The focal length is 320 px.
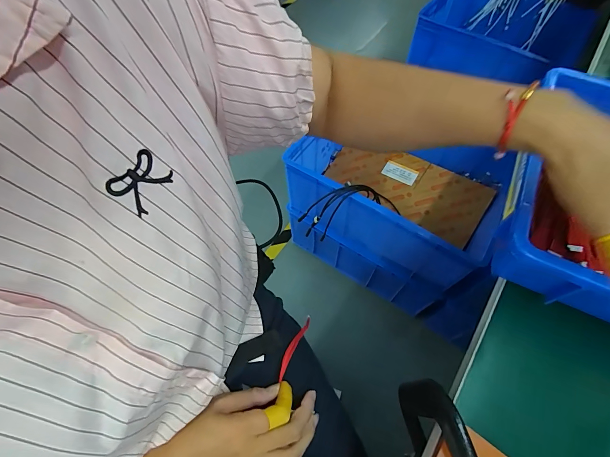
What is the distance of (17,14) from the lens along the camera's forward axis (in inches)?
5.63

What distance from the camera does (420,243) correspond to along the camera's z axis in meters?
0.742

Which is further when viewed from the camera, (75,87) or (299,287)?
(299,287)

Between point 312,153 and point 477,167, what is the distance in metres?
0.479

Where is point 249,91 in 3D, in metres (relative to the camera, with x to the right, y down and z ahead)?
(-0.043, -0.106, 0.251)

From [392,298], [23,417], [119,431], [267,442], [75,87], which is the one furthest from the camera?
[392,298]

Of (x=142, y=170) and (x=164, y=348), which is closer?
(x=142, y=170)

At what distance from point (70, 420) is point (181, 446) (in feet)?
0.519

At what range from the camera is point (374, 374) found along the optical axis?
35.38 inches

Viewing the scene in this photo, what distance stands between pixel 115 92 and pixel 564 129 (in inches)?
11.64

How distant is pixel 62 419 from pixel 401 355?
877 mm

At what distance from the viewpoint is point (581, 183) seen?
23.6 cm

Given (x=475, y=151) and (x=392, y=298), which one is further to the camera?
(x=392, y=298)

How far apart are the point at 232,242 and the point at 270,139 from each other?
10.5 centimetres

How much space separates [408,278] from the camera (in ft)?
2.887

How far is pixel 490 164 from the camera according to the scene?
0.910 meters

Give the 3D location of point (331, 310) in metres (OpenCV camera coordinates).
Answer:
(0.091, 0.275, 1.055)

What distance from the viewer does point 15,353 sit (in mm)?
187

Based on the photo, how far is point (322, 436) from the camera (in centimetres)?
38.0

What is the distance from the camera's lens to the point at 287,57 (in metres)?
0.254

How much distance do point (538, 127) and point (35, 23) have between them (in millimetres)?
313

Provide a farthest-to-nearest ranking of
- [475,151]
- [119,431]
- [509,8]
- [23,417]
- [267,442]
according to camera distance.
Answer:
[509,8], [475,151], [267,442], [119,431], [23,417]

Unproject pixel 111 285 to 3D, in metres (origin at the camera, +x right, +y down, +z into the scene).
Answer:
(-0.126, 0.037, 0.208)
